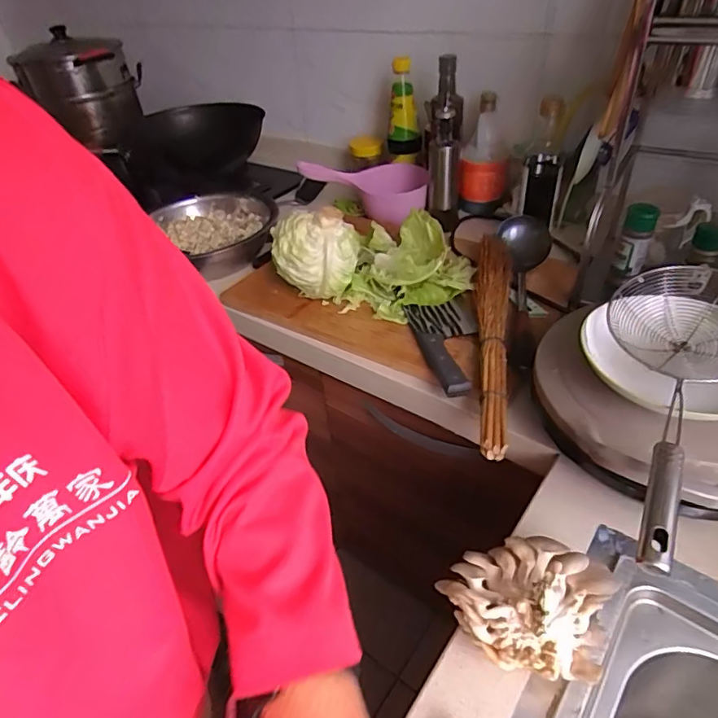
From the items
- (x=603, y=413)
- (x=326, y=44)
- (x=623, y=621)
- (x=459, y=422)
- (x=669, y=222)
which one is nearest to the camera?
(x=623, y=621)

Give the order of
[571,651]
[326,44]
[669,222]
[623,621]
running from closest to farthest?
[571,651] → [623,621] → [669,222] → [326,44]

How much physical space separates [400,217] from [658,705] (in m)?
0.830

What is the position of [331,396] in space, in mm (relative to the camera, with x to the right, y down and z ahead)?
(-47, 63, 866)

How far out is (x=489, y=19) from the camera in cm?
95.1

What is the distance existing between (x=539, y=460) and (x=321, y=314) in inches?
15.10

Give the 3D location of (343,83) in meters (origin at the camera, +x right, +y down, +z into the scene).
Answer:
(-0.039, -0.679, 1.249)

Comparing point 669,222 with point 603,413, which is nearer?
point 603,413

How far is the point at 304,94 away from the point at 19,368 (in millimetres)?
1285

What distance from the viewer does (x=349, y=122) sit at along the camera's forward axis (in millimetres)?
1299

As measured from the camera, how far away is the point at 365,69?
1189 mm

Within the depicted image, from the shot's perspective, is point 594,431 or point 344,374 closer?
point 594,431

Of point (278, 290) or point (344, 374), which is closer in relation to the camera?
point (344, 374)

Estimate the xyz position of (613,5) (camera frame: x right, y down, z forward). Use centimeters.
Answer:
(37.0, -51.5, 73.7)

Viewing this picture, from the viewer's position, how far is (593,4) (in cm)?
76.5

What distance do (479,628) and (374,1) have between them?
4.003ft

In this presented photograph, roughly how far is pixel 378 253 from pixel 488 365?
30.8cm

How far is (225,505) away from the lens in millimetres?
288

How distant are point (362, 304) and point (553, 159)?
1.323ft

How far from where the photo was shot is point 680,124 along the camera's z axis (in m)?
0.774

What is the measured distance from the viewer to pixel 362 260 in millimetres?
866

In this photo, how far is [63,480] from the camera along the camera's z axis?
18.7 cm

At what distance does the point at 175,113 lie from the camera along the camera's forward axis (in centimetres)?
132.2
